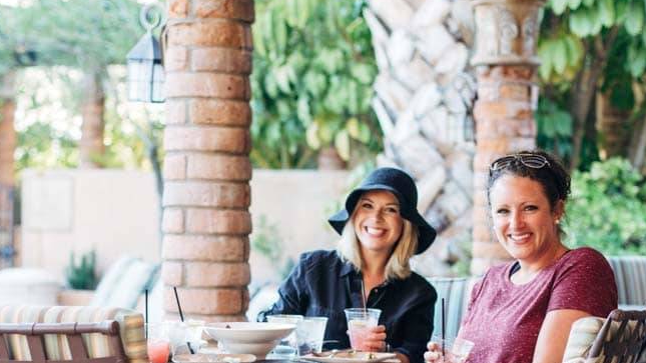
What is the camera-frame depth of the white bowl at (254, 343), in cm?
389.3
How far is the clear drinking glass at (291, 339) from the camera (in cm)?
408.6
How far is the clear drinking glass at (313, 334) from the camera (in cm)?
407.8
